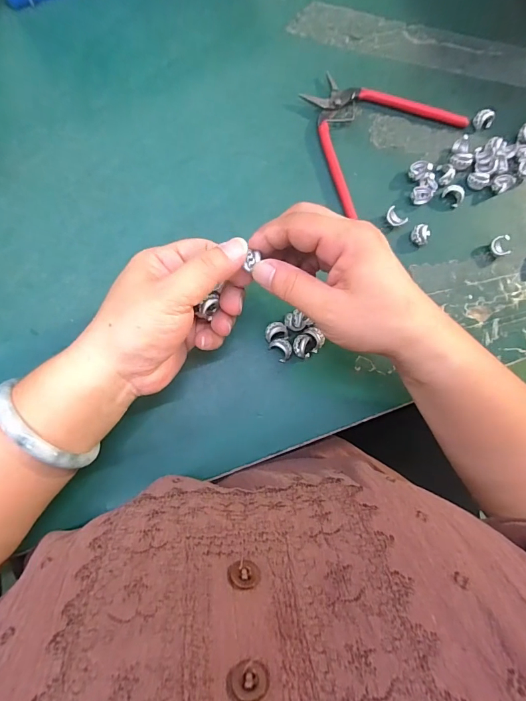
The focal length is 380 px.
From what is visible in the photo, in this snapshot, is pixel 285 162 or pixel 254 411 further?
pixel 285 162

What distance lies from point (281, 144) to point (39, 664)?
0.363 m

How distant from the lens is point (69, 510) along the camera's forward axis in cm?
25.5

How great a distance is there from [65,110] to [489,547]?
42.2cm

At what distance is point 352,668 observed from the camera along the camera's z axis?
139 mm

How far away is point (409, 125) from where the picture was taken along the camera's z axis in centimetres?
34.5

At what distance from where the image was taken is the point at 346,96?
334 mm

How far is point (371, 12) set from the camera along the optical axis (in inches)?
14.10

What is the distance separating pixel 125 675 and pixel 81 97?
0.387 m

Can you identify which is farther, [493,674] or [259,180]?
[259,180]

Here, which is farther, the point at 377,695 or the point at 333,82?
the point at 333,82

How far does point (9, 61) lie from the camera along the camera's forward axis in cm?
31.9

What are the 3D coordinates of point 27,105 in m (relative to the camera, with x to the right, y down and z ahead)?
(-0.194, -0.202, 0.316)

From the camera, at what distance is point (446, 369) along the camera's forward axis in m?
0.218

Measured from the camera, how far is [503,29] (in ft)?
1.204

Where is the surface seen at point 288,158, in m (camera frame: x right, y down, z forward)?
(0.022, -0.165, 0.331)

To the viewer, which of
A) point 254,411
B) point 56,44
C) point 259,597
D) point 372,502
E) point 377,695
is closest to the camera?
point 377,695

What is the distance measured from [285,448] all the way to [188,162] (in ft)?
0.805

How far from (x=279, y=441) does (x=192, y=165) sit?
23.5 centimetres

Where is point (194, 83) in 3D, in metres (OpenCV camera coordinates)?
(-0.059, -0.230, 0.332)

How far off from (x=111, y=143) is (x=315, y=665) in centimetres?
36.7

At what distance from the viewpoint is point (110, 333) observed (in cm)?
20.8

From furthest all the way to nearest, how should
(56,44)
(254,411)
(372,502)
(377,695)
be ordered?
(56,44) → (254,411) → (372,502) → (377,695)
